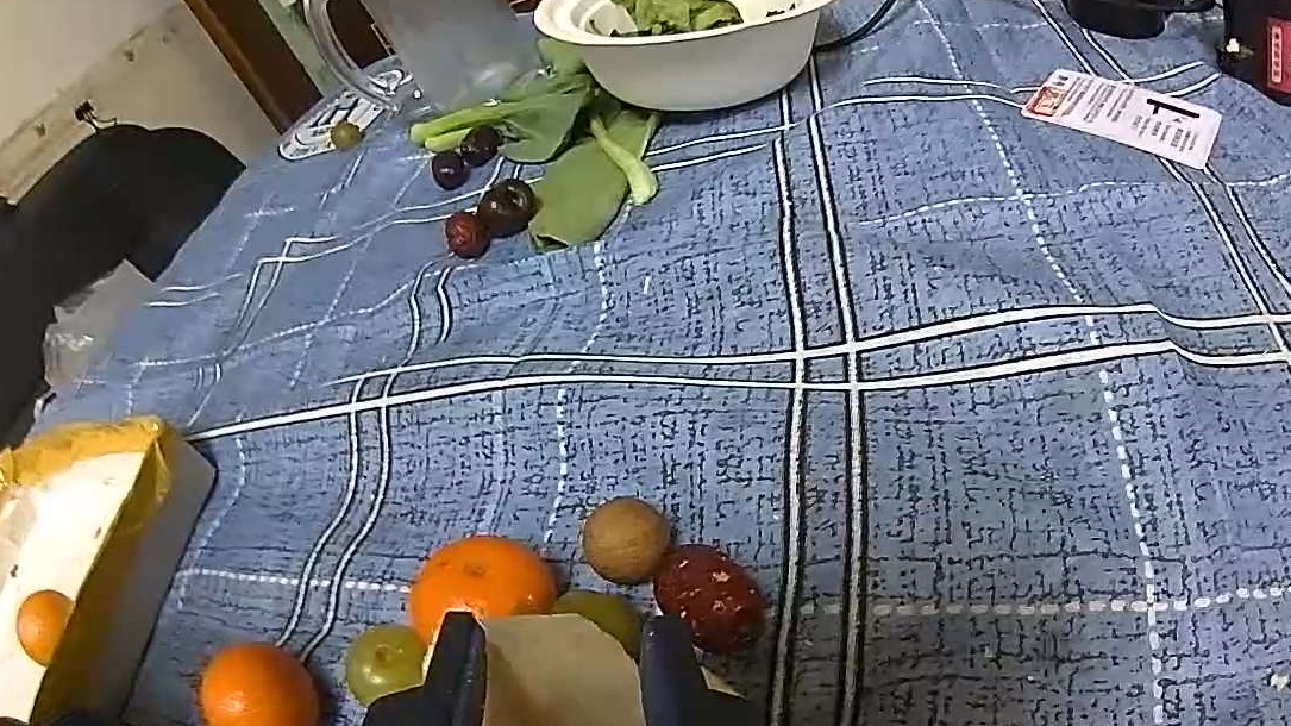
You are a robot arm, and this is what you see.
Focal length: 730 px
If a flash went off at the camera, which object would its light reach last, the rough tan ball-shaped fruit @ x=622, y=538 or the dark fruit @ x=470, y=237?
The dark fruit.
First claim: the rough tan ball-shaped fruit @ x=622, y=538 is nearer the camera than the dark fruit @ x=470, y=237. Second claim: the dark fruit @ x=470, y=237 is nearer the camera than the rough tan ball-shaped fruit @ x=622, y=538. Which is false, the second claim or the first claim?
The second claim.
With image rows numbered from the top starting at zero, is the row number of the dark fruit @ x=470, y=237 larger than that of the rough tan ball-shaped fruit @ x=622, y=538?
No.
